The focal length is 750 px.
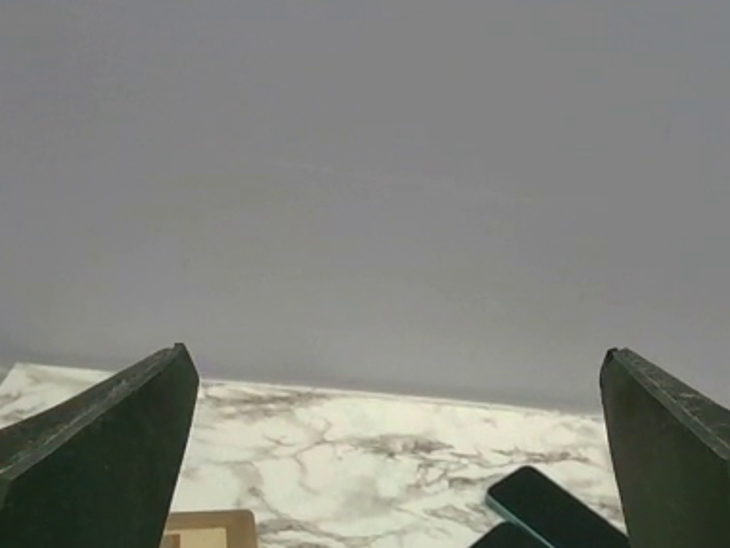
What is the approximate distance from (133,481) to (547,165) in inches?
25.20

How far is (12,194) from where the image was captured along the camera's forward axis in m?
0.709

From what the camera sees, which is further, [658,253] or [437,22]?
[658,253]

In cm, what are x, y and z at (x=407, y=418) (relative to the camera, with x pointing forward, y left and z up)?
(77.6, -4.5, -14.9)

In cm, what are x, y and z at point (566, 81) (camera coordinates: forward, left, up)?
(67.5, -18.5, 17.7)

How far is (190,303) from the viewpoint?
0.765m

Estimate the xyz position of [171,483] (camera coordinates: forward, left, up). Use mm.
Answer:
(143, 36, -39)

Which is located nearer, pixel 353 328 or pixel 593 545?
pixel 593 545

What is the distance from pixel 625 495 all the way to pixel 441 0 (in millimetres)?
581

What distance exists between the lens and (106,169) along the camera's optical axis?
70.2 centimetres

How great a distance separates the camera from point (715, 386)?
2.733ft

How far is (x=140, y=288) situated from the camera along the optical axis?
0.756 meters

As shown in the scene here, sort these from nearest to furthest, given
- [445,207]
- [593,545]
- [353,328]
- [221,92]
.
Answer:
1. [593,545]
2. [221,92]
3. [445,207]
4. [353,328]

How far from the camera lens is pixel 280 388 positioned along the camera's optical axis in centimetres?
79.5

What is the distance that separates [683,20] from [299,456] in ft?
1.739

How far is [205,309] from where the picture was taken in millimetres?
769

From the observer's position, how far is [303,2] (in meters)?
0.641

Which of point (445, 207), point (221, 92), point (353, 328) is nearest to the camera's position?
point (221, 92)

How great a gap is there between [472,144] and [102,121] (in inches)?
13.09

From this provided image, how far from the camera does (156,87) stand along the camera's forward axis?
2.198 feet

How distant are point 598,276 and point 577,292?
0.089 ft

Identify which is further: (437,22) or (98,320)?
(98,320)

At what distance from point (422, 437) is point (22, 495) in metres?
0.682
